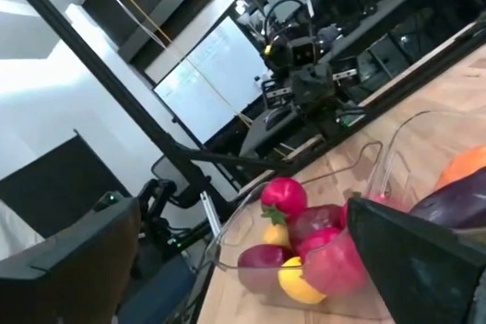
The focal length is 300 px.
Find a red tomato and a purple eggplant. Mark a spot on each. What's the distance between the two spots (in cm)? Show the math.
Red tomato: pixel (283, 198), depth ≈ 43.2 cm
Purple eggplant: pixel (468, 204), depth ≈ 22.5 cm
Difference in the image plane ≈ 9.9 cm
Depth difference = 43.2 - 22.5 = 20.7 cm
Straight-line distance = √(difference in the image plane² + depth difference²) = √(9.9² + 20.7²) = 22.9 cm
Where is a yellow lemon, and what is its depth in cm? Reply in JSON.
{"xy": [295, 286], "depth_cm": 34.8}
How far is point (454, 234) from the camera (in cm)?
7.4
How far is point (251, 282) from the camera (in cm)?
41.5
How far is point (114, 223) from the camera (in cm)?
8.6
